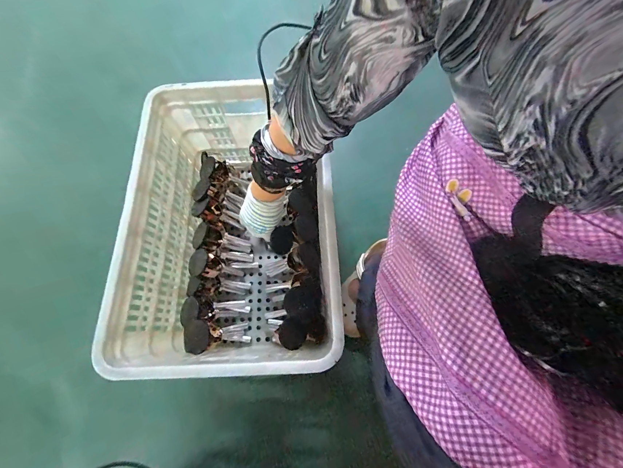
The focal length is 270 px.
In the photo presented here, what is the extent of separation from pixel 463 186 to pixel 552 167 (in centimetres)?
13.6

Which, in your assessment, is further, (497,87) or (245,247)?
(245,247)

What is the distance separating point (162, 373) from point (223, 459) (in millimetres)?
396

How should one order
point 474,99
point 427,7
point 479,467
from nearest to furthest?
point 427,7 < point 474,99 < point 479,467

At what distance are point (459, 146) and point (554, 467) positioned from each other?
32.5 centimetres

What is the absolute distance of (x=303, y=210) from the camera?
0.630 meters

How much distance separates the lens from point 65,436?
0.642 m

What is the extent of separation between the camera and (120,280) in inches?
17.53

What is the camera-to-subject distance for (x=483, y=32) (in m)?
0.159

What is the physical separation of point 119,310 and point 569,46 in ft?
1.904

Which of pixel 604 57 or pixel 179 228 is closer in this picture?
pixel 604 57

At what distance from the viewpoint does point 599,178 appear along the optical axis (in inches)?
7.66

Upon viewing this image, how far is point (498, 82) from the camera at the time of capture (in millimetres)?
175

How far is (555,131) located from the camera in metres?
0.184

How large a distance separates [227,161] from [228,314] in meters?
0.397

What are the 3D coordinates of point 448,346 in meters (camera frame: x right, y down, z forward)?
(0.133, 0.108, 0.261)

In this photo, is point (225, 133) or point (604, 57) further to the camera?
point (225, 133)

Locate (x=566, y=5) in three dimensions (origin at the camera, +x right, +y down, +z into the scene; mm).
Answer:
(126, -113, 134)

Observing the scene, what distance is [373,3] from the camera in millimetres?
183

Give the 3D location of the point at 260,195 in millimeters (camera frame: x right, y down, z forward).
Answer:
(-94, -70, 498)

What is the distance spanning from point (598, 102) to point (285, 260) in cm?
57.8

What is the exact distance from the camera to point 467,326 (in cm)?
26.4

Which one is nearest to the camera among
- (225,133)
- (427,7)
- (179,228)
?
(427,7)
